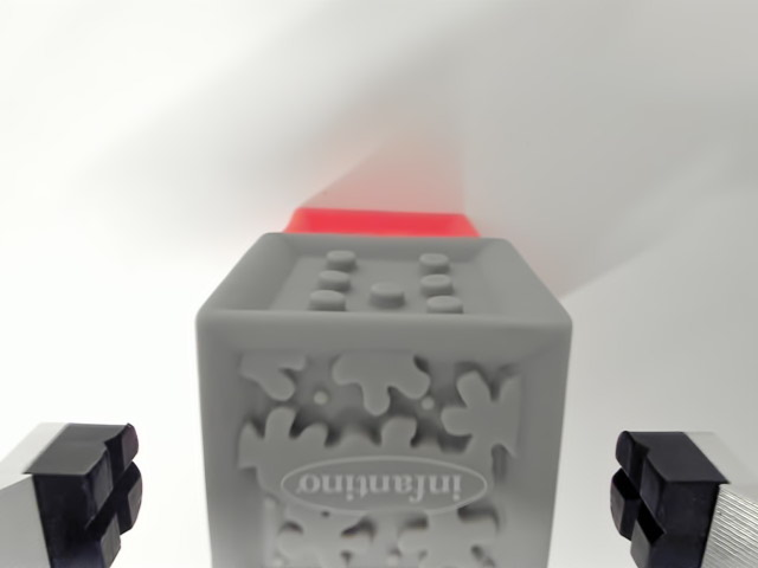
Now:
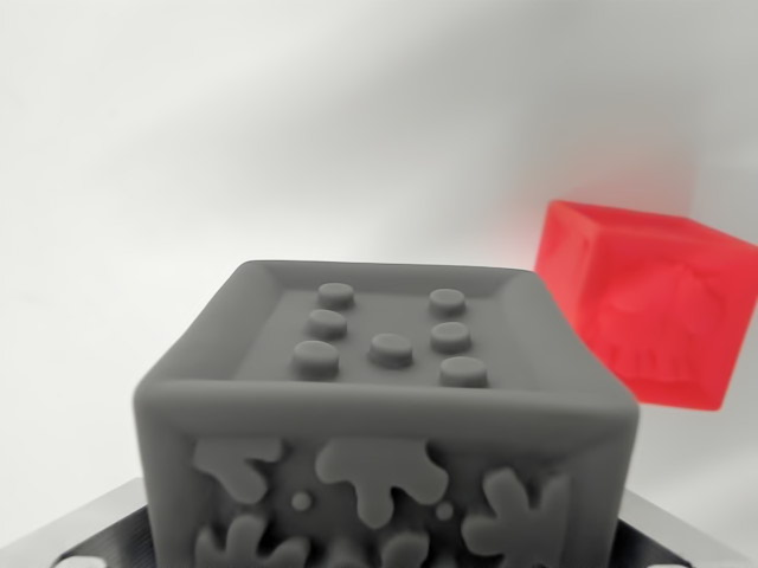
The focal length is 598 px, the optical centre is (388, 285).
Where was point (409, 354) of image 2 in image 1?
moved
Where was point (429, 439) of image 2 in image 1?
moved
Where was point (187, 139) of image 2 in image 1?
out of view
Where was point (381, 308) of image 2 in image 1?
moved
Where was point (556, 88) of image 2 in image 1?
[271, 70]
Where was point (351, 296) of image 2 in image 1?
moved
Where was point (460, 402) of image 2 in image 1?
moved
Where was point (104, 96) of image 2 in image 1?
out of view
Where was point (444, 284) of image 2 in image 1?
moved
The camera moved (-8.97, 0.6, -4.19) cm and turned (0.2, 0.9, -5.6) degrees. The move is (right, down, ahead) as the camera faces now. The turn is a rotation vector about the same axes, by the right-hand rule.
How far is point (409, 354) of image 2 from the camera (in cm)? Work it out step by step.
In image 1: it moved, so can't triangulate
Depth by eye: about 8.0 cm
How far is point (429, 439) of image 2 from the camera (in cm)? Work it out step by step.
In image 1: it moved, so can't triangulate
Depth by eye: about 7.0 cm
